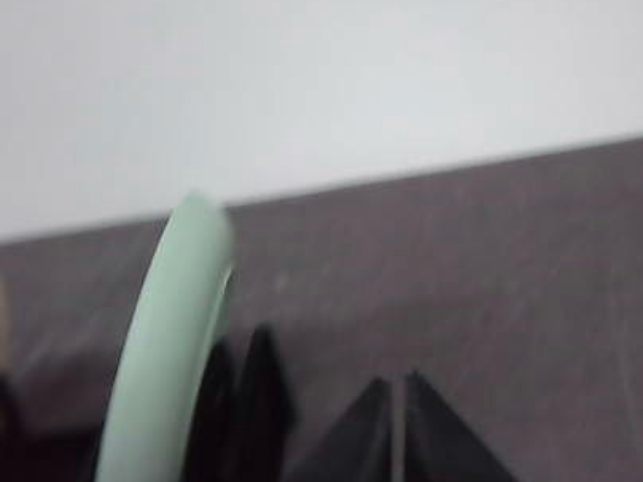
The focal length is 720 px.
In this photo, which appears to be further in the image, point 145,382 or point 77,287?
point 77,287

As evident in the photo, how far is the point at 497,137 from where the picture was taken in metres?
0.77

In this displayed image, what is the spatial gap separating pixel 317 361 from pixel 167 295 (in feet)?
0.76

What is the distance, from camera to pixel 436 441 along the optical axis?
9.9cm

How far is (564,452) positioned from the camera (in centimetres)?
41.2

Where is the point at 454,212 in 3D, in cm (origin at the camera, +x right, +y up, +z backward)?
(12.9, 2.8, -69.0)

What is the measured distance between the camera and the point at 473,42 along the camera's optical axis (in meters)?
0.72

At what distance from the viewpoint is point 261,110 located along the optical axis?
2.523 ft

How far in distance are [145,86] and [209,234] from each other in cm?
45.1

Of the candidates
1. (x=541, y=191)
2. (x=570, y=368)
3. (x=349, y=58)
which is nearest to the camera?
(x=570, y=368)

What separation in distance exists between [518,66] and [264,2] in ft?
0.86

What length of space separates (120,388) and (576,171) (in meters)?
0.55

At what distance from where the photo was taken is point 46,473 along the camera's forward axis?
19.33 inches

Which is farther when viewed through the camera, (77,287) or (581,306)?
(77,287)

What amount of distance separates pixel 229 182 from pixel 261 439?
43.5 cm

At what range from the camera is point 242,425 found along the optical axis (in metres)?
0.38

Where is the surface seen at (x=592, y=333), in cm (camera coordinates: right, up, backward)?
(19.2, -6.6, -49.5)

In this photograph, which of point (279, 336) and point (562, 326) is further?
point (279, 336)

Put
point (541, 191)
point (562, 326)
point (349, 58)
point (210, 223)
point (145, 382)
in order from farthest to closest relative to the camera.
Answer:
1. point (349, 58)
2. point (541, 191)
3. point (562, 326)
4. point (210, 223)
5. point (145, 382)

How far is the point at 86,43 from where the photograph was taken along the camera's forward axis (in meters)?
0.75

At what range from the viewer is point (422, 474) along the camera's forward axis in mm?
94

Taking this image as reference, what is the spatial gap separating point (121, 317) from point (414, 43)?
38.4 cm

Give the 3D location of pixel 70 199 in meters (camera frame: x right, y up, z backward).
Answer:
(-0.276, 0.046, -0.835)
